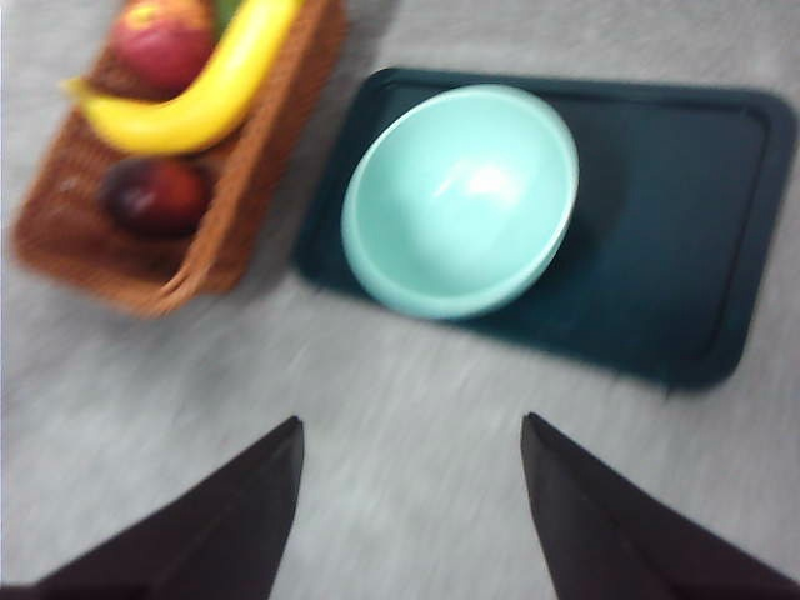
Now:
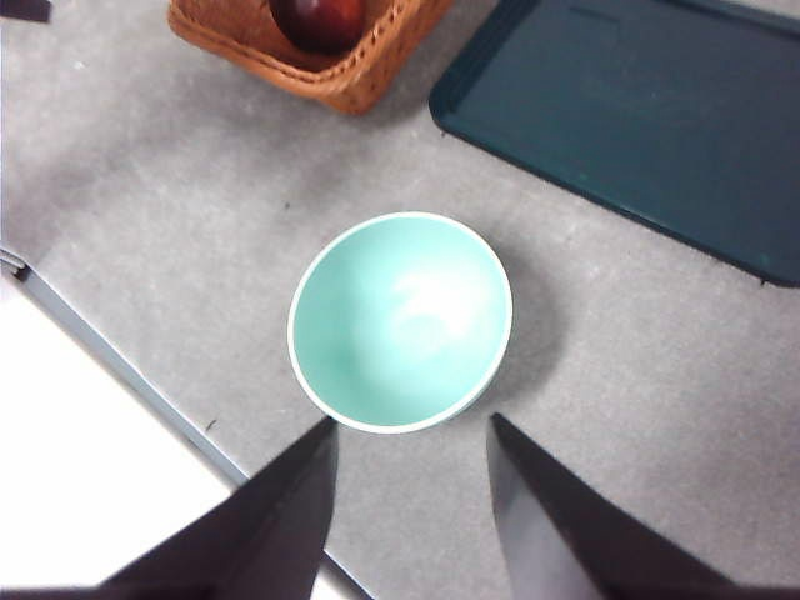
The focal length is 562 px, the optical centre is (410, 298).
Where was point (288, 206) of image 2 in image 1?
[181, 410]
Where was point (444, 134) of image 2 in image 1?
[317, 293]
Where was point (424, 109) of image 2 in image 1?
[292, 269]
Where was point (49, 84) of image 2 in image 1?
out of view
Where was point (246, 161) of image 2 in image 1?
[132, 370]
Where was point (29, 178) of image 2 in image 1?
out of view
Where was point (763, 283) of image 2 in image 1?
[669, 394]
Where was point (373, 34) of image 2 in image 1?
[204, 230]
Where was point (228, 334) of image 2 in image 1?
hidden
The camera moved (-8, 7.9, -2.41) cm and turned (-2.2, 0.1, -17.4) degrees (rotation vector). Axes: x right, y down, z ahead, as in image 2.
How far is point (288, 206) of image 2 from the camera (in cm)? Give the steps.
Same point in image 1: (181, 410)
Lens distortion: small
With the camera's turn undone = (181, 410) rotated by (2.2, -0.1, 17.4) degrees = (161, 315)
Disparity in x = 161 - 288 = -127 px
Pixels from centre = 161 - 410 = -249 px
Depth = (focal length * move right - pixels from centre * move ahead) / disparity = (562 * (-8) - (-249) * (-2.41)) / (-127) = (-4496 - 600.09) / (-127) = -5096.09 / (-127) = 40.1 cm
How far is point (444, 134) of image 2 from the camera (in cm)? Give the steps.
Same point in image 1: (317, 293)
Lens distortion: small
With the camera's turn undone = (317, 293) rotated by (2.2, -0.1, 17.4) degrees = (325, 244)
Disparity in x = 325 - 444 = -119 px
Pixels from centre = 325 - 410 = -85 px
Depth = (focal length * move right - pixels from centre * move ahead) / disparity = (562 * (-8) - (-85) * (-2.41)) / (-119) = (-4496 - 204.85) / (-119) = -4700.85 / (-119) = 39.5 cm
